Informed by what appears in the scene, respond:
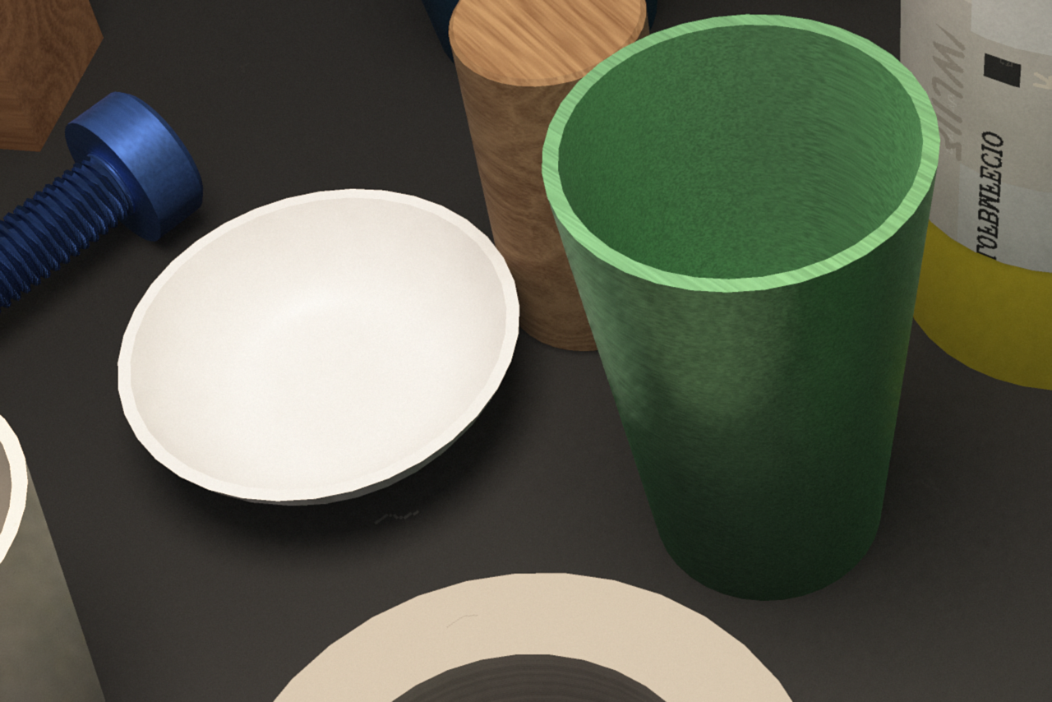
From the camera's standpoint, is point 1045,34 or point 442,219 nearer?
point 1045,34

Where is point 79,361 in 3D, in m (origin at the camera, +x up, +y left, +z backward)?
(-0.003, 0.115, -0.504)

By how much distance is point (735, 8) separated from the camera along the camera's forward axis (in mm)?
557

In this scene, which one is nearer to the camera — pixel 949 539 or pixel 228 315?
pixel 949 539

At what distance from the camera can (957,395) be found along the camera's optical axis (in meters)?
0.457

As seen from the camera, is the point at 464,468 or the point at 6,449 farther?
the point at 464,468

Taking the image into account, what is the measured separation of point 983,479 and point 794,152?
0.094 metres

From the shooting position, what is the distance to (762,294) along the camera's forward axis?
0.337 metres

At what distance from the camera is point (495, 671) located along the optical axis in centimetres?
37.6

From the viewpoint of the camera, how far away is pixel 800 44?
38.0cm

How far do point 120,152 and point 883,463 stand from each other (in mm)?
213

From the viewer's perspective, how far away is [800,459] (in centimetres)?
38.2

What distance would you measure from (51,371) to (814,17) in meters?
0.230

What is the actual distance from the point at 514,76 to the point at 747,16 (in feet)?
0.189

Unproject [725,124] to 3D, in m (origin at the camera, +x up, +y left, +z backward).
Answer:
(0.046, -0.040, -0.398)

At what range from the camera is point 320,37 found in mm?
575

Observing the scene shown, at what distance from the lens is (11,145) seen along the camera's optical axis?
0.560m
